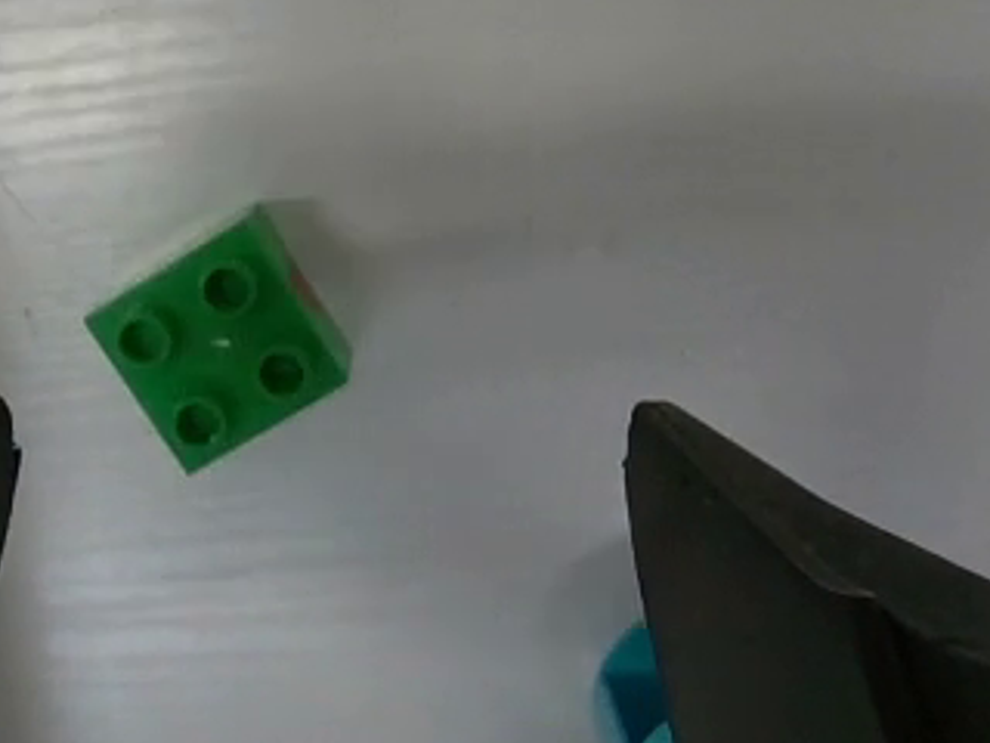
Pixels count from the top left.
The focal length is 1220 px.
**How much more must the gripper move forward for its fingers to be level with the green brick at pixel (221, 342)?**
Roughly 0.034 m.

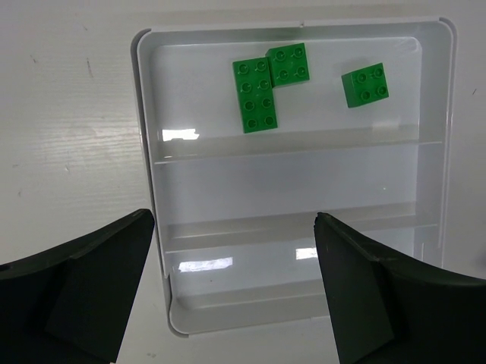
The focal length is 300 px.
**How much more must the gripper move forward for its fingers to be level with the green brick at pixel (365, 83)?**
Roughly 0.160 m.

